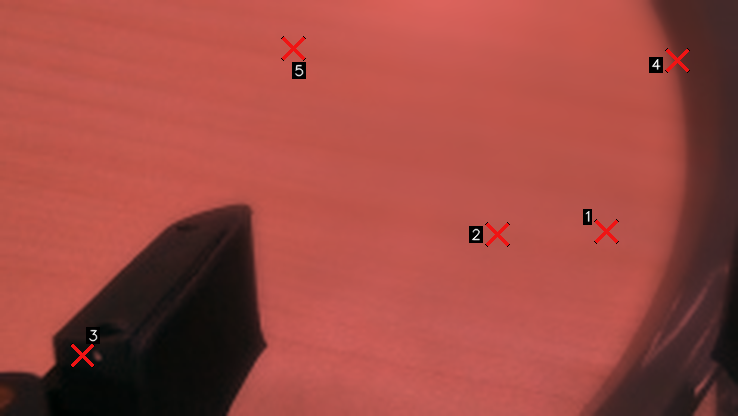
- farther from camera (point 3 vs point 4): point 4
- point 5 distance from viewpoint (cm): 17.3
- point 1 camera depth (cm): 14.6
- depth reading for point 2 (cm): 14.7
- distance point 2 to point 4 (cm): 6.6
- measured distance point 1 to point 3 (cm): 11.3
